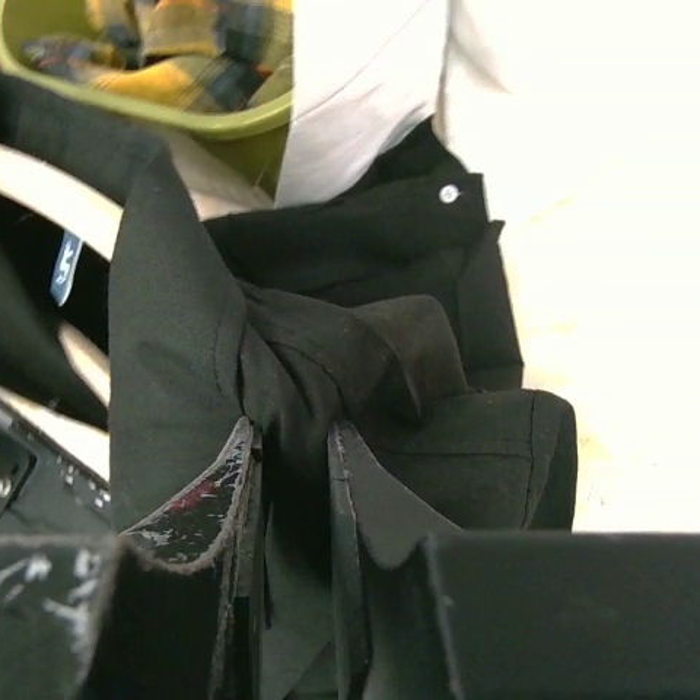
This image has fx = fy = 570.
left or right of the jaws: the container at <248, 139>
Tell me briefly.
Measured against the claw, the container at <248, 139> lies left.

In the photo, does the cloth at <209, 57> appear to the left of the hand?
Yes.

How far should I advance the hand so its fingertips are level with the container at <248, 139>? Roughly is fine. Tell me briefly.
The along-axis distance from the fingertips to the container at <248, 139> works out to 23 centimeters.

